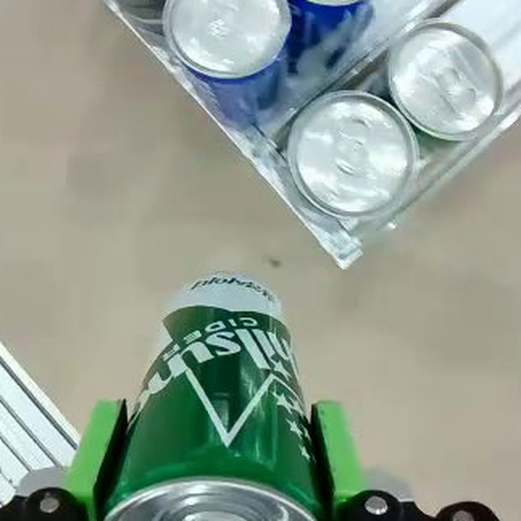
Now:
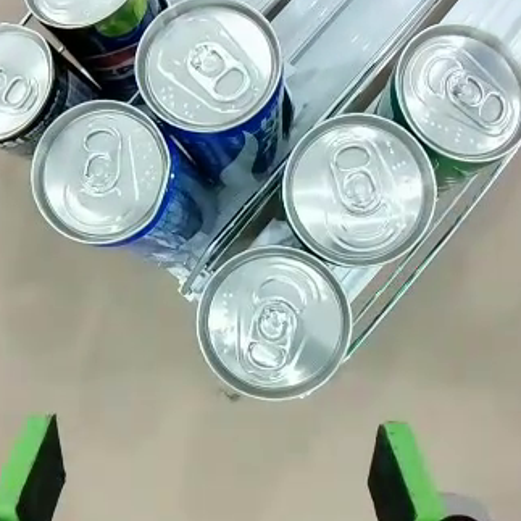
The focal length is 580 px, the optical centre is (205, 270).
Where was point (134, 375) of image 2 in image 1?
[185, 231]
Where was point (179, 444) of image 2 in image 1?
hidden
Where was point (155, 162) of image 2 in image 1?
[275, 20]
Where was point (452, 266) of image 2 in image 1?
[478, 179]
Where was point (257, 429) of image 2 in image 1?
[289, 296]
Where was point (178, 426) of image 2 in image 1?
hidden
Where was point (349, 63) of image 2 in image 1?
out of view
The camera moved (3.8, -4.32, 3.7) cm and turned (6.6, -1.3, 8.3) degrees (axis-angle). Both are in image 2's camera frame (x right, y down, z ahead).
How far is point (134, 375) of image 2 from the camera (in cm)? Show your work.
Match in image 1: (185, 231)
Lens distortion: small
Without the rotation = (185, 231) rotated by (-6.6, 1.3, -8.3) degrees = (198, 300)
Disparity in y = 300 - 375 = -75 px
Pixels from centre = 300 - 270 = 30 px
Depth = (focal length * move down - pixels from centre * move ahead) / disparity = (580 * (-4.32) - 30 * 3.7) / (-75) = (-2505.6 - 111) / (-75) = -2616.6 / (-75) = 34.9 cm
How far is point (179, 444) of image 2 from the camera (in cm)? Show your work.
Match in image 1: hidden, so can't triangulate
Depth ~ 34.1 cm
